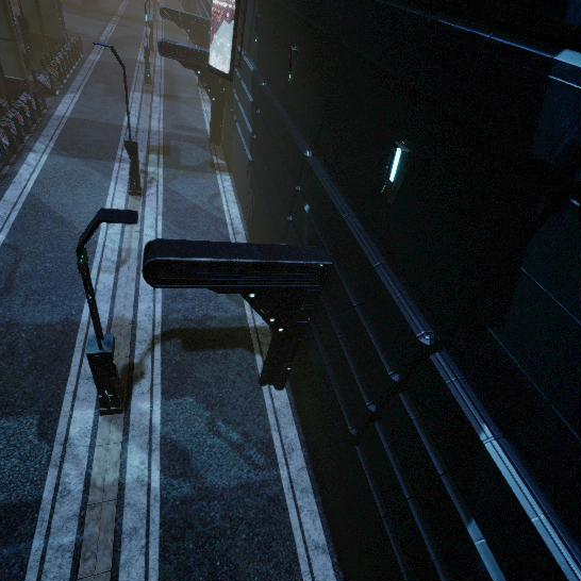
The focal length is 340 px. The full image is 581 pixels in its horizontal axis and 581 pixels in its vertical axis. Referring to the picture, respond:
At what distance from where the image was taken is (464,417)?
3869 millimetres

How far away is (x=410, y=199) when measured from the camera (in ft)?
16.8

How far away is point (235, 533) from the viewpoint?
7401mm

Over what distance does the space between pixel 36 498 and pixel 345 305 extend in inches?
295

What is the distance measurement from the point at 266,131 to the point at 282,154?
2048 mm

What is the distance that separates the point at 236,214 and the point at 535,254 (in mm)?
14946

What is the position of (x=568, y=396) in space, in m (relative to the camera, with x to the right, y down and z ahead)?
(2.57, 0.98, 3.00)

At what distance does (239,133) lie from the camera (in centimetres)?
1654

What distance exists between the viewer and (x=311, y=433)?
8844mm

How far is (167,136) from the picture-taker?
855 inches

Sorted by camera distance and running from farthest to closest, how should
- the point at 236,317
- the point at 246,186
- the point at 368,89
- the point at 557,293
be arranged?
the point at 246,186, the point at 236,317, the point at 368,89, the point at 557,293

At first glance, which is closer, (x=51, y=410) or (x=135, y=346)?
(x=51, y=410)

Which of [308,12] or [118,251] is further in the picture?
[118,251]

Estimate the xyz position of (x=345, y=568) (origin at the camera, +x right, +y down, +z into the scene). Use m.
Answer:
(1.18, 5.94, 7.08)

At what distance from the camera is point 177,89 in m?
28.9

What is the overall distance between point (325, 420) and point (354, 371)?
2.34 m

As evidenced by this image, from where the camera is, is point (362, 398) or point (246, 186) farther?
point (246, 186)

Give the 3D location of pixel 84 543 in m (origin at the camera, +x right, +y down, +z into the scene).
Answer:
(-4.04, 4.99, 6.79)

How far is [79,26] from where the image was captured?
1425 inches

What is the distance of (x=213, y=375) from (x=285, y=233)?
4.73 meters

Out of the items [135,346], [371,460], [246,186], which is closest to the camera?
[371,460]

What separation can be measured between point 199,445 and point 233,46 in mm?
16555

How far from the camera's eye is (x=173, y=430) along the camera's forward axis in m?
8.75
